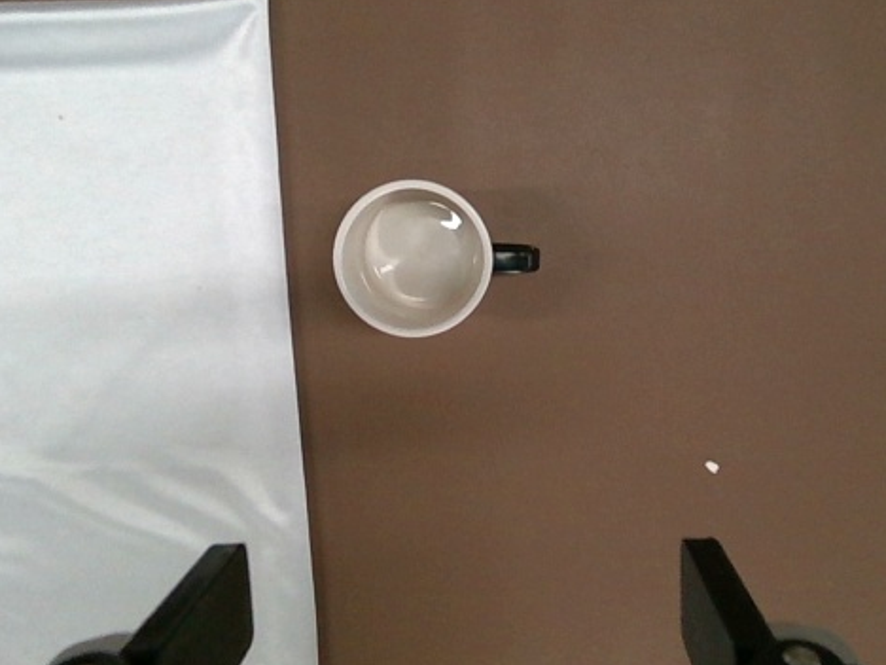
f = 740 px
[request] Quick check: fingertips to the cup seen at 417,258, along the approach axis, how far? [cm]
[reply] 36.7 centimetres
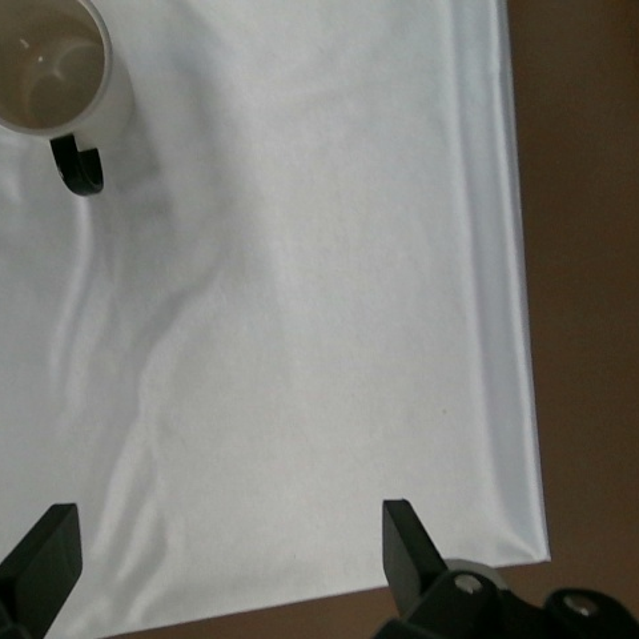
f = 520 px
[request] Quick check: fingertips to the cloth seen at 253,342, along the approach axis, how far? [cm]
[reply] 26.4 centimetres
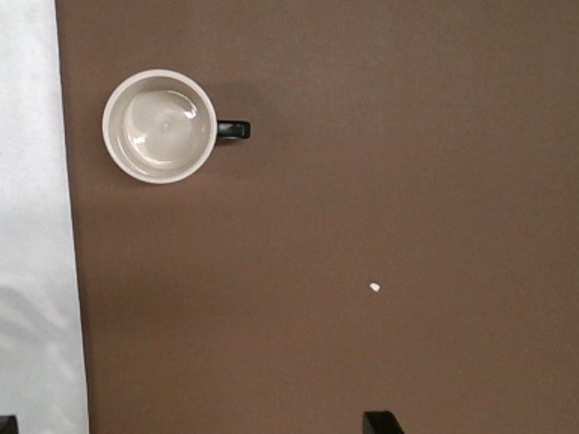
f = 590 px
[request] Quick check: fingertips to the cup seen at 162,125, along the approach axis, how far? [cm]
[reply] 42.1 centimetres
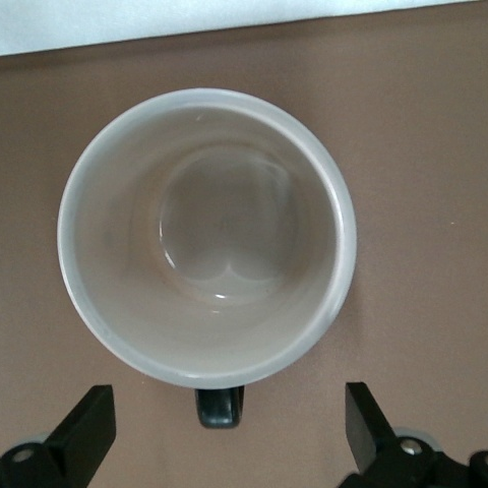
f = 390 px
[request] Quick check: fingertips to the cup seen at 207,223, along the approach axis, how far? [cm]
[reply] 5.2 centimetres
